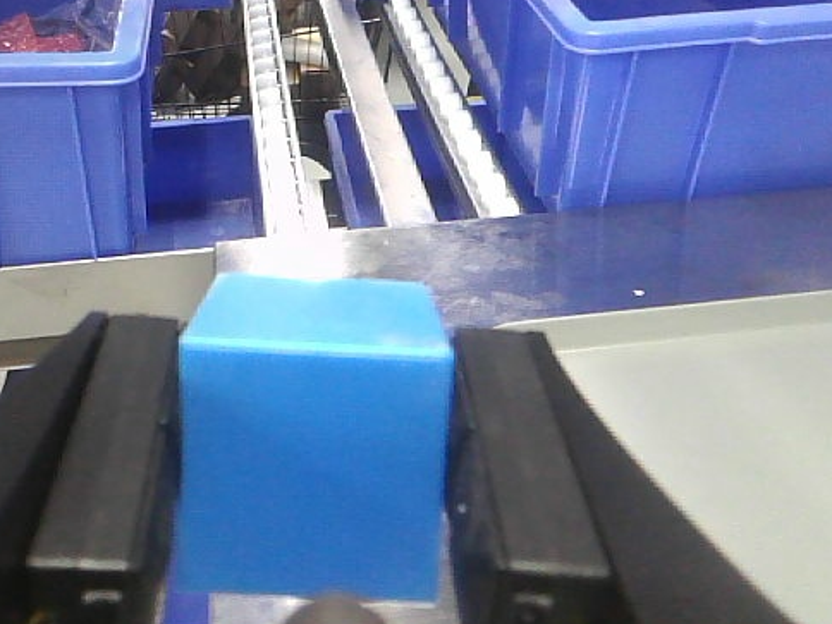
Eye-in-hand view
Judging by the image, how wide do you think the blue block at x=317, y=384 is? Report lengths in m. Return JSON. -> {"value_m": 0.033}
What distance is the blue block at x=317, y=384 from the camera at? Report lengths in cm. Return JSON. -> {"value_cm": 10.4}
